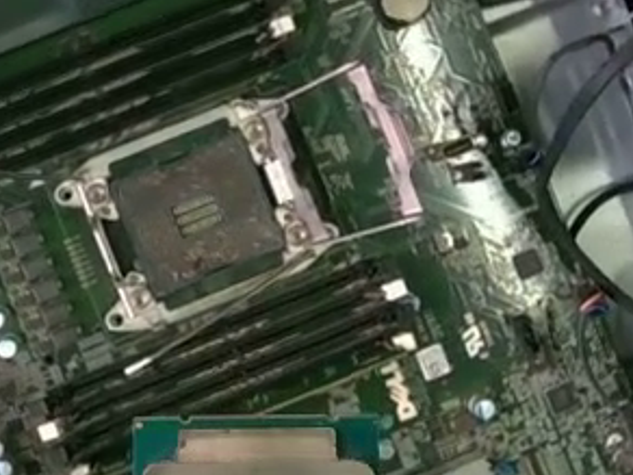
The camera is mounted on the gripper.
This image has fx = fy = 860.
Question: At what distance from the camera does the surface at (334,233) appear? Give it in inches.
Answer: 14.3 in

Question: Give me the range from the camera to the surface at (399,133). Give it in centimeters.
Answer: 30.7 cm

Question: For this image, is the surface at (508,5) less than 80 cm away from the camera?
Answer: yes

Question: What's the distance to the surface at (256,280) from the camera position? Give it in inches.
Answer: 14.1 in

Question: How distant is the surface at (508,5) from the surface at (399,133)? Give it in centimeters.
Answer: 11.8 cm

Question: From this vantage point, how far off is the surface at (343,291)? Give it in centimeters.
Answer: 36.2 cm

